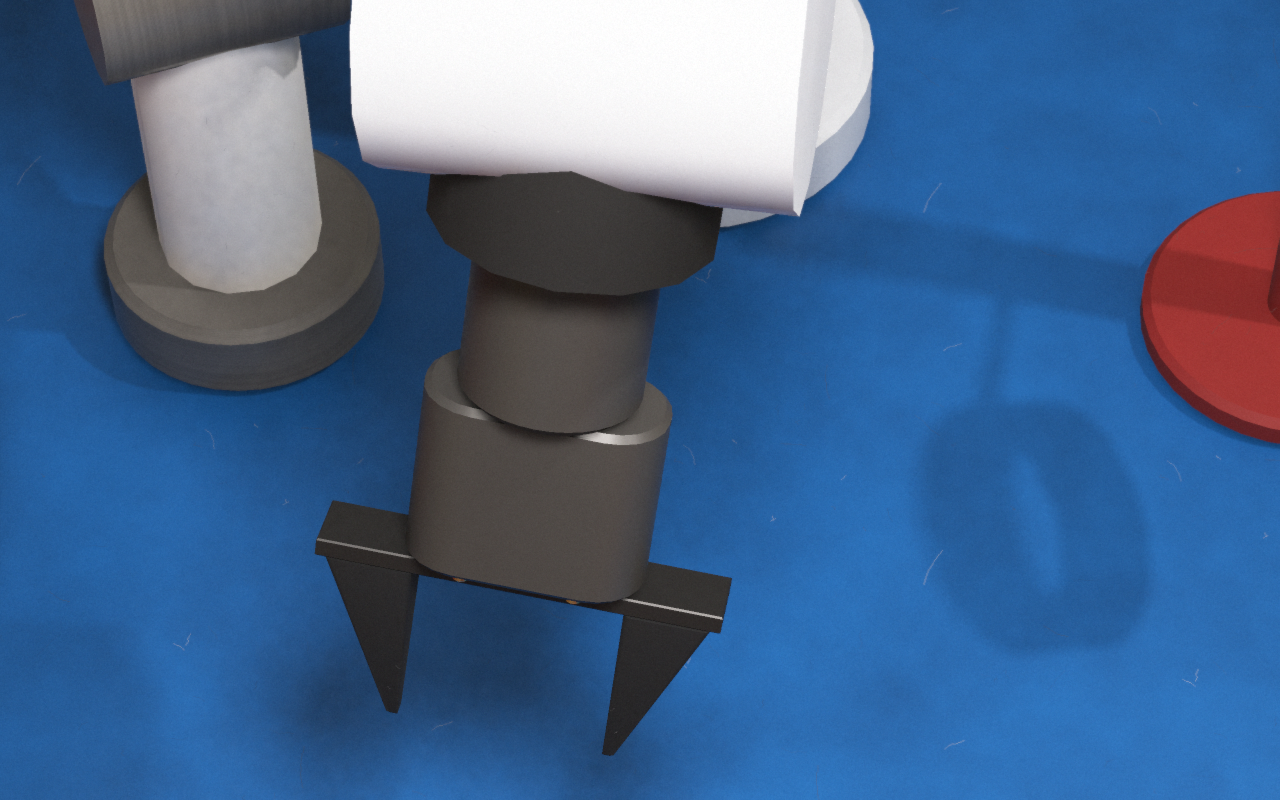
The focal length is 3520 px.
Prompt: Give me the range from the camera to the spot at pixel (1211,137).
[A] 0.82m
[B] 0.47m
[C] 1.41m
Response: [C] 1.41m

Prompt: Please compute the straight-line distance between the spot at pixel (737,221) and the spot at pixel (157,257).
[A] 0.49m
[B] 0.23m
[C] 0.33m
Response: [B] 0.23m

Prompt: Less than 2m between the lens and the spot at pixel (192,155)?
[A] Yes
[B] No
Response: [A] Yes

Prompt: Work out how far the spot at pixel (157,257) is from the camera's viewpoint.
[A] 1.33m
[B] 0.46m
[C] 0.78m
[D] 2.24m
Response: [A] 1.33m

